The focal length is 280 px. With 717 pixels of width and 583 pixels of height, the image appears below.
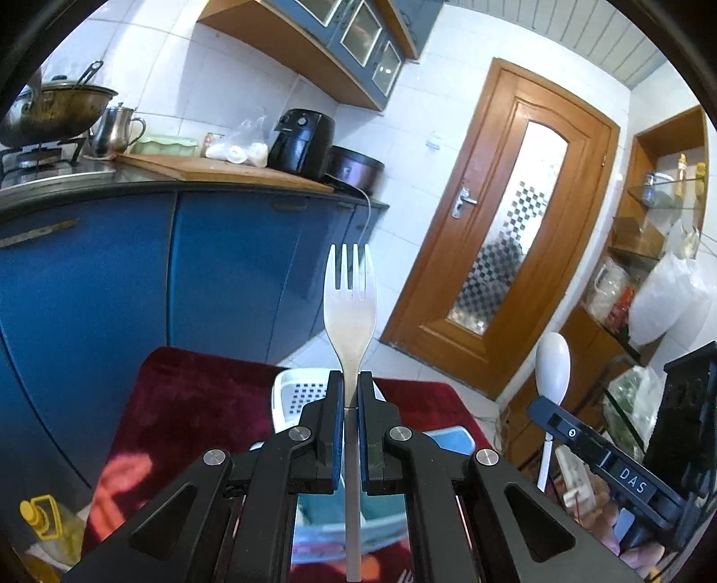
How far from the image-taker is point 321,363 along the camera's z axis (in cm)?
143.8

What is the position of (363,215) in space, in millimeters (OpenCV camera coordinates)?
(54, -464, 1352)

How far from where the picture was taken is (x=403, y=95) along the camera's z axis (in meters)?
1.313

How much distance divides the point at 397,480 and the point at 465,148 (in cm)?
166.8

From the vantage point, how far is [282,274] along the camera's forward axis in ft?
3.071

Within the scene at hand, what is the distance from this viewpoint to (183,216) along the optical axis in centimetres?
45.1

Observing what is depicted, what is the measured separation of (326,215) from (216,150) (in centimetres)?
48.4

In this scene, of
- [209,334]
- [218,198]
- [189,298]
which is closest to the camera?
[218,198]

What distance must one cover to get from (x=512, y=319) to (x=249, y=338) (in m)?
1.417

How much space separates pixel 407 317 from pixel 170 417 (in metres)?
1.540

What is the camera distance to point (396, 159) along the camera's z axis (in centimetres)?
146.3

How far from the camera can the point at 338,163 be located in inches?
48.38

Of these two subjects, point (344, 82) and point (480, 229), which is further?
point (480, 229)

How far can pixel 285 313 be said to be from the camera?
1.083m

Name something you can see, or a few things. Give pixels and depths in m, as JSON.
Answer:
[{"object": "white perforated insert", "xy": [295, 393], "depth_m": 0.336}, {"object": "dark red floral cloth", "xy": [192, 403], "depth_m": 0.311}, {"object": "light blue utensil holder", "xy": [452, 438], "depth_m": 0.240}, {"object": "wooden door", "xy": [520, 252], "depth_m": 1.343}, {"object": "pale fork", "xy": [349, 309], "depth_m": 0.127}]

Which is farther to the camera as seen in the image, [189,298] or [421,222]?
[421,222]

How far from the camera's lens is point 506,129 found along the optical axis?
1.157 m

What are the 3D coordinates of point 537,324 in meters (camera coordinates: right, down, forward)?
(1.101, 0.105, 1.383)
